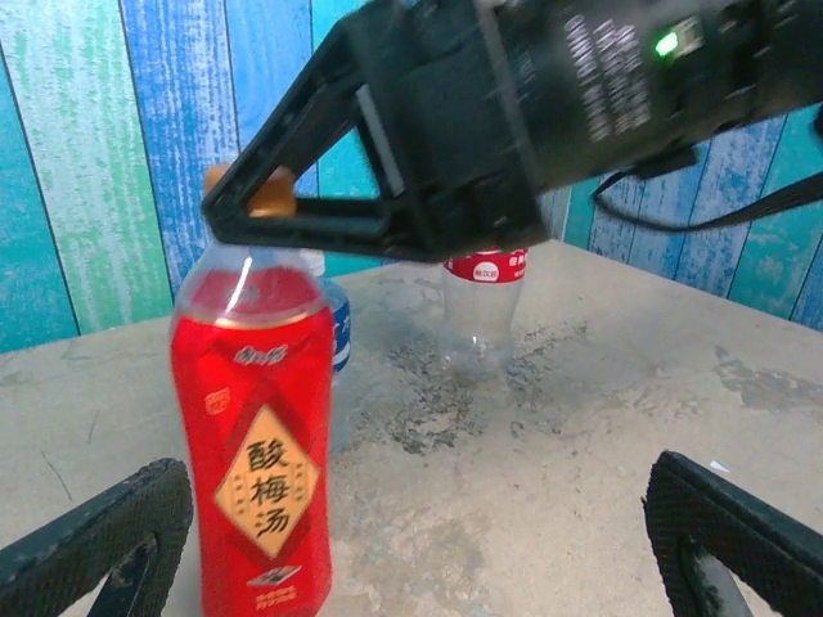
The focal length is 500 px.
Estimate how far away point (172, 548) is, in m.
0.090
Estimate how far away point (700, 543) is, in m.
0.078
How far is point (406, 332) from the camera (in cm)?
54.1
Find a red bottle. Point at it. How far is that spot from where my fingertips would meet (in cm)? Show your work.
Where the fingertips would meet: pixel (417, 483), depth: about 9.5 cm
Red bottle: pixel (252, 324), depth: about 17.0 cm
Ahead = object depth - fingertip depth = 17.0 - 9.5 = 7.5 cm
Right of the fingertips: about -5.5 cm
Down from the fingertips: about -2.8 cm
Distance = sqrt(ahead^2 + right^2 + down^2) = sqrt(7.5^2 + (-5.5)^2 + (-2.8)^2) = 9.7 cm
